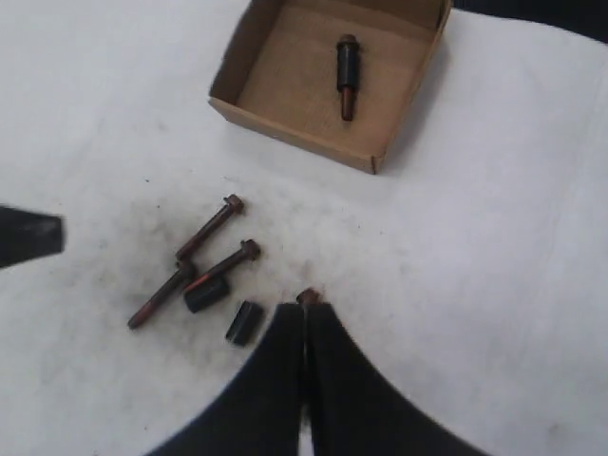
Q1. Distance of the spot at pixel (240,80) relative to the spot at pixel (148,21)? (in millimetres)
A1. About 132 mm.

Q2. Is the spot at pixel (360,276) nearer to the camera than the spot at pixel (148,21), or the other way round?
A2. The spot at pixel (360,276).

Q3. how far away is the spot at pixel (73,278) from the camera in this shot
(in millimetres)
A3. About 422 mm.

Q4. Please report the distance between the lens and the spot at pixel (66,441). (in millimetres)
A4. About 385 mm.

